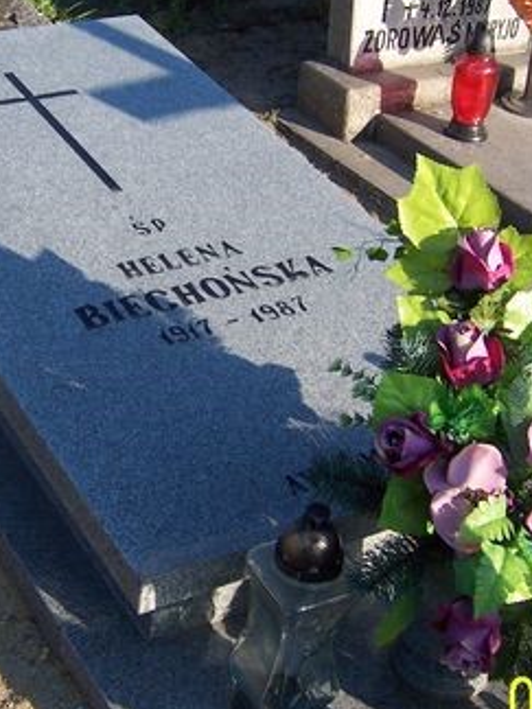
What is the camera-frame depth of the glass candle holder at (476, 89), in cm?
273.6
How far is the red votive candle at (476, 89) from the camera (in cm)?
273.6
